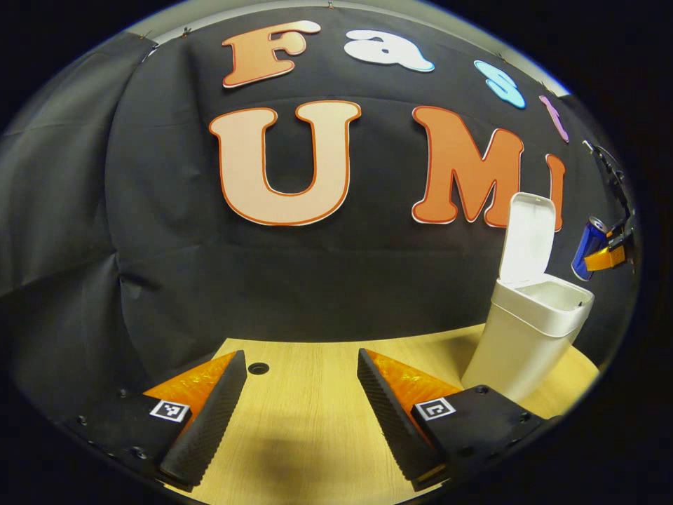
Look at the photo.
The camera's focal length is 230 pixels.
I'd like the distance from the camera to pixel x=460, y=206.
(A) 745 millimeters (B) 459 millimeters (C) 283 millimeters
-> B
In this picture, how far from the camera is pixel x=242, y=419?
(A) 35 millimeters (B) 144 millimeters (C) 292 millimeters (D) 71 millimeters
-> C
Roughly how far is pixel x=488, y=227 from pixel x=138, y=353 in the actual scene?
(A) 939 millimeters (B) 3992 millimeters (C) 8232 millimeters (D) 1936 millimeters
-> A
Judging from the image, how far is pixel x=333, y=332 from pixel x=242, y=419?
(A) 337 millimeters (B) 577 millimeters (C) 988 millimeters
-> A
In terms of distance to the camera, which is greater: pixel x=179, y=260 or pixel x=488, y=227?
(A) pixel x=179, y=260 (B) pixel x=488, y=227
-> B
